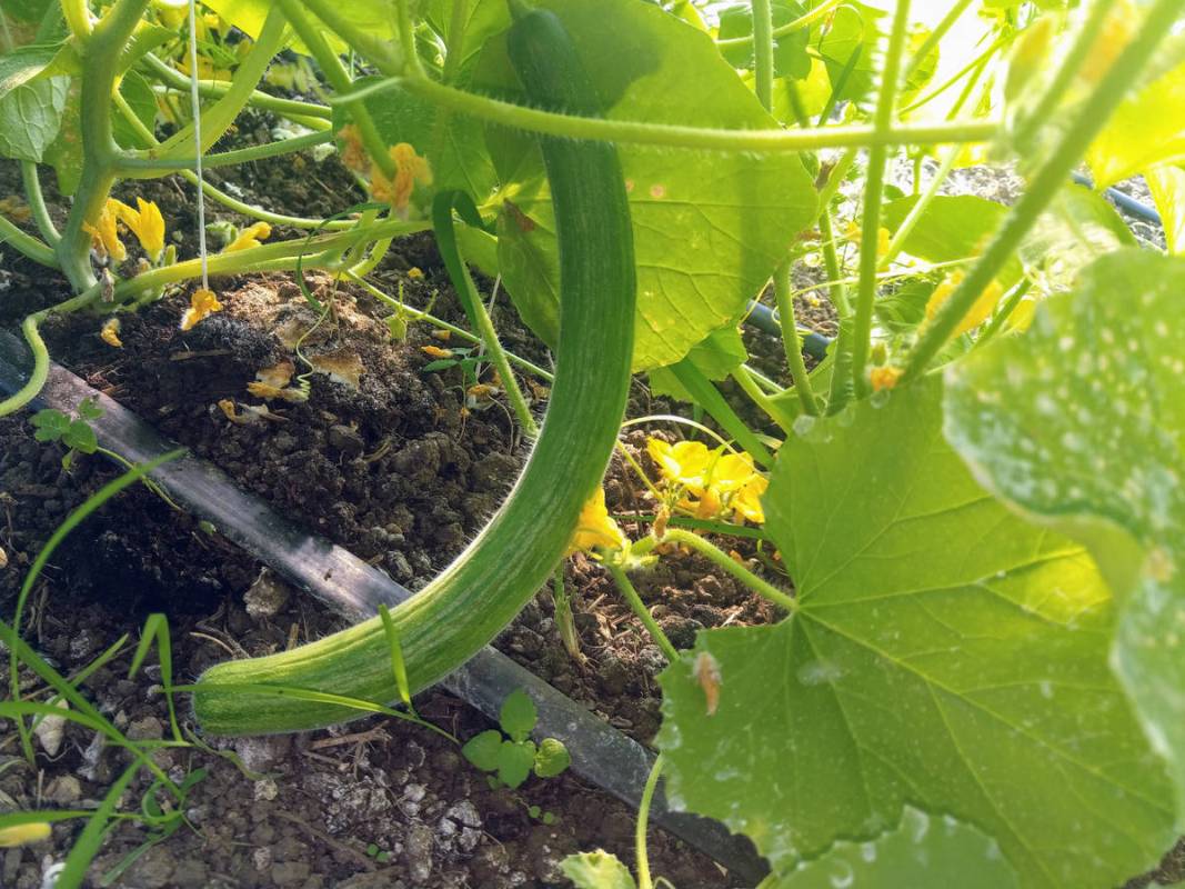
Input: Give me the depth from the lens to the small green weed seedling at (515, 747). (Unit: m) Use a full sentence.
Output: The distance between the lens and the small green weed seedling at (515, 747) is 0.644 meters.
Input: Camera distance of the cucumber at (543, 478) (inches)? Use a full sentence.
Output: Seen from the camera, the cucumber at (543, 478) lies at a depth of 22.8 inches.
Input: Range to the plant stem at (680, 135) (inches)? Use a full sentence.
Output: In camera coordinates, the plant stem at (680, 135) has a depth of 18.7 inches.
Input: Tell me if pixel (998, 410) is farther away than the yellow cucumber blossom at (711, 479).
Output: no
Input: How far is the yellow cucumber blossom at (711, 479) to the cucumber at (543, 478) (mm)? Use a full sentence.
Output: The real-world distance between the yellow cucumber blossom at (711, 479) and the cucumber at (543, 478) is approximately 176 millimeters.
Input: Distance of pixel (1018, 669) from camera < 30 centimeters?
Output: no
